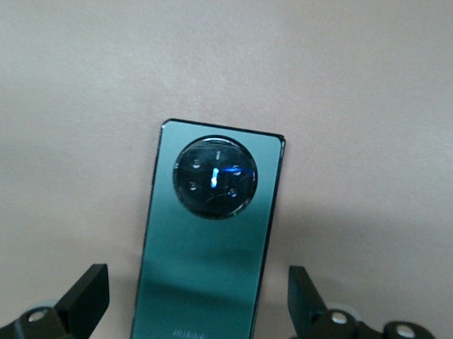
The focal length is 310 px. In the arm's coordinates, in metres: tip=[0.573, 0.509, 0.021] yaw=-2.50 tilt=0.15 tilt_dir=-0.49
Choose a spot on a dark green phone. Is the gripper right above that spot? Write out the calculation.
Dark green phone: pixel (207, 248)
Going straight down, the gripper lands at: (203, 267)
Gap right in the image ≈ 0.003 m
Gap up in the image ≈ 0.010 m
Image right, in the arm's axes = (cos(yaw), sin(yaw)) = (cos(-2.50), sin(-2.50)) = (-0.801, -0.598)
Image up, in the arm's axes = (-sin(yaw), cos(yaw)) = (0.598, -0.801)
Move = gap right × image right + gap up × image up = 0.003 × (-0.801, -0.598) + 0.010 × (0.598, -0.801) = (0.004, -0.010) m
New position = tip + move = (0.573, 0.509) + (0.004, -0.010) = (0.577, 0.499) m
Length of the move = √(0.004² + (-0.010)²) = 0.011 m
Lined up (within 0.02 m)? 0.011 < 0.02, so yes
